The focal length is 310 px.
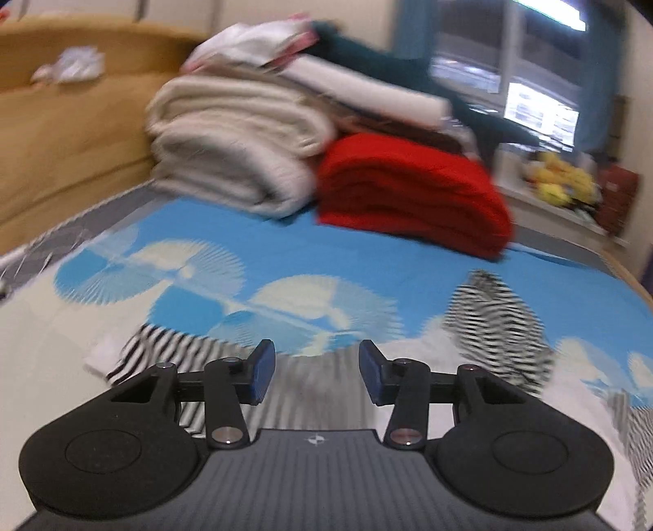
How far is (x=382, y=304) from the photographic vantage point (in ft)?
1.798

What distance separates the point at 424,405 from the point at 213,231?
700mm

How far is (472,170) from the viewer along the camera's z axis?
72.2 centimetres

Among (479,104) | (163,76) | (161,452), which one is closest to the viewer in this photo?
(161,452)

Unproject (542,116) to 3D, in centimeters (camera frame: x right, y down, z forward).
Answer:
(153.9, -107.5, 146.1)

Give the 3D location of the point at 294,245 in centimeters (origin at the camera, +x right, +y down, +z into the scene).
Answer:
(-5.5, -6.2, 69.1)

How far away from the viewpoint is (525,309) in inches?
20.24

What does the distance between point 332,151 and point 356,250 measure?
0.272 meters

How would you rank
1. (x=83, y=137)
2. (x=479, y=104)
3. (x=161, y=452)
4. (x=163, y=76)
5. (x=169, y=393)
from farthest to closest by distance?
(x=479, y=104) → (x=163, y=76) → (x=83, y=137) → (x=169, y=393) → (x=161, y=452)

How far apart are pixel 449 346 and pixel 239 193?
2.119 ft

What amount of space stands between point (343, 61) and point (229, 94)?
0.362 meters

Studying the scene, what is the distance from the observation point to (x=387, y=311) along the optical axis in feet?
1.755

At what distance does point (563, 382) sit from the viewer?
39.3 cm

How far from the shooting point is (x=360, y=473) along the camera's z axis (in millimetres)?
49

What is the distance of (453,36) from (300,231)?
1907mm

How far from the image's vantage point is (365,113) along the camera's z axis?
2.443 feet

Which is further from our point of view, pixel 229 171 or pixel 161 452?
pixel 229 171

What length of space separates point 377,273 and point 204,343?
0.383 m

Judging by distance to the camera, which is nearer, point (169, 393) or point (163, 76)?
point (169, 393)

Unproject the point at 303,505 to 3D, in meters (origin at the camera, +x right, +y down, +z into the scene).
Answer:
(-0.003, 0.040, 0.041)

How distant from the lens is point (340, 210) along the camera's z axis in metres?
0.804

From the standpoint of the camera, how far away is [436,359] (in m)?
0.417
